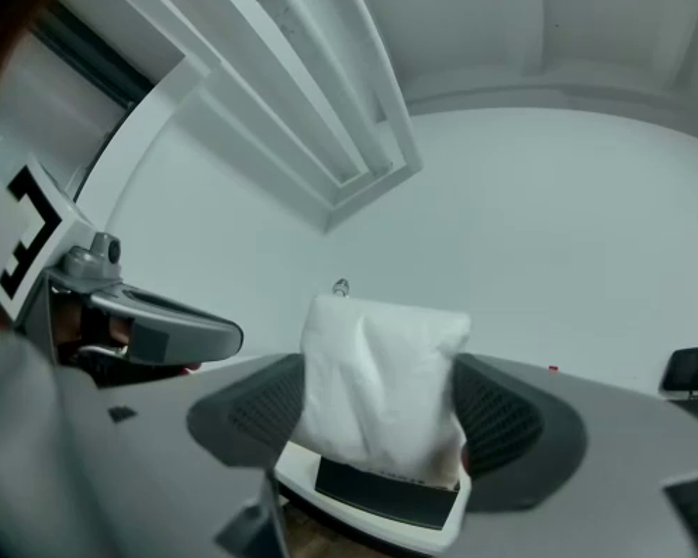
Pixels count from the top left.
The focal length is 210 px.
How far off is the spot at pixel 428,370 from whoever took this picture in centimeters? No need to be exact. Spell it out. nine centimetres
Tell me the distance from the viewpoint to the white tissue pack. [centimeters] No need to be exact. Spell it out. nine centimetres
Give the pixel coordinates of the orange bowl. not in frame
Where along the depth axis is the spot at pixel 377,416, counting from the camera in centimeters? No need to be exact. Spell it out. nine centimetres
